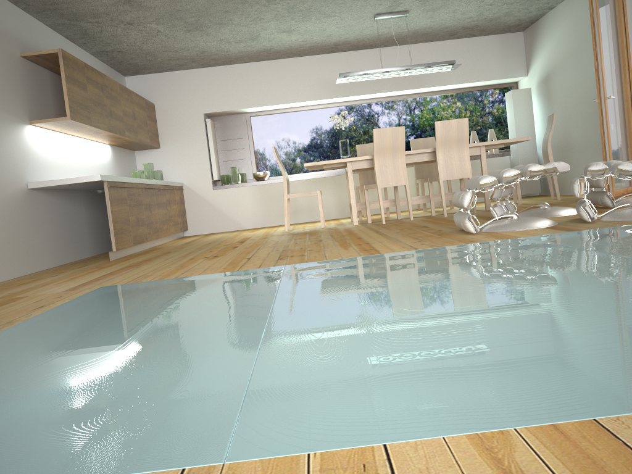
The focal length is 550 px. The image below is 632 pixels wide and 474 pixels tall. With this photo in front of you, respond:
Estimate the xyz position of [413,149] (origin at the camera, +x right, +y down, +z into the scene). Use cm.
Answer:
(138, -101, 772)

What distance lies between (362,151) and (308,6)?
2247 millimetres

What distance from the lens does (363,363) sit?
1264 mm

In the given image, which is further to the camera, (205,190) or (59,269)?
(205,190)

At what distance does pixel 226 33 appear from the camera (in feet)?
21.6

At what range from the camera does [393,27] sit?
7.16 m

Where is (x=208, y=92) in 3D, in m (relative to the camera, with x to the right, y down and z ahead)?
(-1.59, -1.90, 8.12)

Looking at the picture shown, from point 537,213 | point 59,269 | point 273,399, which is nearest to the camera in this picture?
point 273,399

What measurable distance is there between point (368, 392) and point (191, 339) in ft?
2.57

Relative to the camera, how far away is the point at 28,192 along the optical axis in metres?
4.90

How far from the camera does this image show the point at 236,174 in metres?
8.24

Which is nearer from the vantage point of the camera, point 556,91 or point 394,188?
point 394,188

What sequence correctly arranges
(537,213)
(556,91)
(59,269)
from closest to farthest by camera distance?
(537,213) < (59,269) < (556,91)

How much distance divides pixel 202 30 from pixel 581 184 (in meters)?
4.59

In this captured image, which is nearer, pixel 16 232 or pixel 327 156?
pixel 16 232

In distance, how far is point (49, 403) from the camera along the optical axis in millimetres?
1234

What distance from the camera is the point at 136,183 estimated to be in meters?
5.98

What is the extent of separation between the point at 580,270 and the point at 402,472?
157 centimetres

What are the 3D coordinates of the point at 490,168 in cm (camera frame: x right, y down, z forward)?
(264, -79, 824)

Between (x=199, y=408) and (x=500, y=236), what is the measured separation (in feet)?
9.04

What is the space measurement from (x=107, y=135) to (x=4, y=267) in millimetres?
2337

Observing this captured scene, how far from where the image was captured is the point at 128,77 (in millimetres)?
8093

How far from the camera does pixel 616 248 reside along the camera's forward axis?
2.47m
